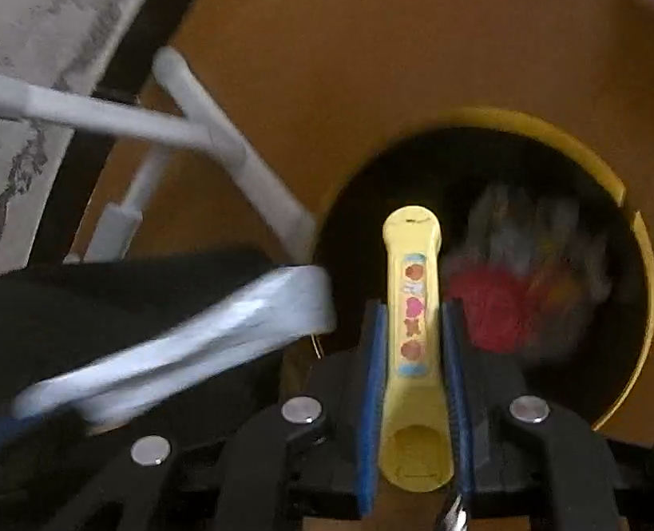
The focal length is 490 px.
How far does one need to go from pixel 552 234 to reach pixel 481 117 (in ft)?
0.70

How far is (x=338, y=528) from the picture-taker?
71.4cm

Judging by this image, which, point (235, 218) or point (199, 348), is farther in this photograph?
point (235, 218)

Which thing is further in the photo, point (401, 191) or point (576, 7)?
point (576, 7)

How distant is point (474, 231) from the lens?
0.51 m

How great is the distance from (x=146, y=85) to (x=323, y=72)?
1.533 ft

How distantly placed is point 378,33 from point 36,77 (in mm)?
645

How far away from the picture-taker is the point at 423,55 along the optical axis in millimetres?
617

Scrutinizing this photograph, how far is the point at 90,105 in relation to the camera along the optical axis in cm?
56.5

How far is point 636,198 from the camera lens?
0.48m

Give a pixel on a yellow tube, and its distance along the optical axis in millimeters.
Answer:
[410, 307], 135 millimeters

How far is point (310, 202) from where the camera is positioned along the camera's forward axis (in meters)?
0.72

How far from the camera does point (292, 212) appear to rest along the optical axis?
70.9 cm

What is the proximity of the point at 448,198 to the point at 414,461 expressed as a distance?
0.43m

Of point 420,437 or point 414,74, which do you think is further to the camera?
point 414,74

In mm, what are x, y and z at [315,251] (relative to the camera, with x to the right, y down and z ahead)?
(-9, -11, 397)

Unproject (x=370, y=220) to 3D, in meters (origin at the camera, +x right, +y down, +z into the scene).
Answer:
(0.038, -0.039, 0.423)

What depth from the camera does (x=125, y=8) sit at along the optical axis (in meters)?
0.79
